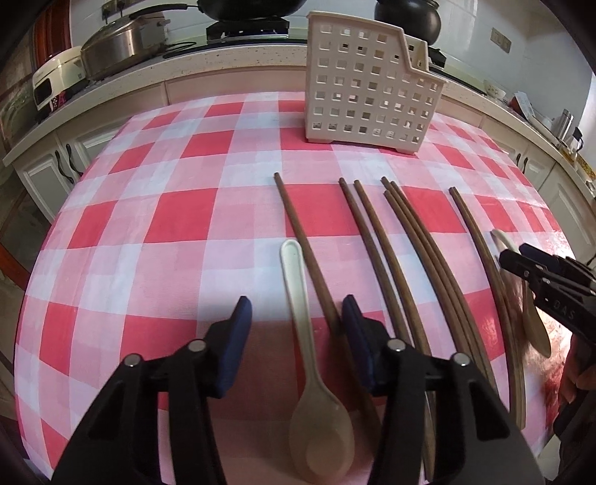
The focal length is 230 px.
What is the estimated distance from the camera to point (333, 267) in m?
0.147

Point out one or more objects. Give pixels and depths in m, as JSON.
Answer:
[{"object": "perforated white basket", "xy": [369, 86], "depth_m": 0.178}, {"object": "single chopstick", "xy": [309, 257], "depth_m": 0.150}, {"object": "checked worktop", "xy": [179, 216], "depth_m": 0.167}]

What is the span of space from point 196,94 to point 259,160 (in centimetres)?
28.1

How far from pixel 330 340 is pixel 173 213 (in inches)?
5.99

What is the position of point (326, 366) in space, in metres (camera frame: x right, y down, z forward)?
(0.016, 0.065, 0.111)

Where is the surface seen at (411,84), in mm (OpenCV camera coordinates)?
(114, -161, 167)

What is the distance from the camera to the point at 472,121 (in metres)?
0.385

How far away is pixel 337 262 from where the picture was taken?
0.149m

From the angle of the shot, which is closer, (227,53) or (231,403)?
(231,403)

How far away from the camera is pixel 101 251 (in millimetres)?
143

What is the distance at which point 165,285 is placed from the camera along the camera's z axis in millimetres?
133

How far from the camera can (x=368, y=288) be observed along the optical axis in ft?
0.457

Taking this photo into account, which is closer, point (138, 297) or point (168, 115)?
point (138, 297)

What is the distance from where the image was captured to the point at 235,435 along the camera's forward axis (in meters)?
0.085

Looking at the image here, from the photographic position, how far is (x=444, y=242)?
164 mm

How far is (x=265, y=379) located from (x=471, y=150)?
43.9cm

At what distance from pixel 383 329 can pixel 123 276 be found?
17.1 centimetres

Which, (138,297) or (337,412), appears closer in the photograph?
(337,412)
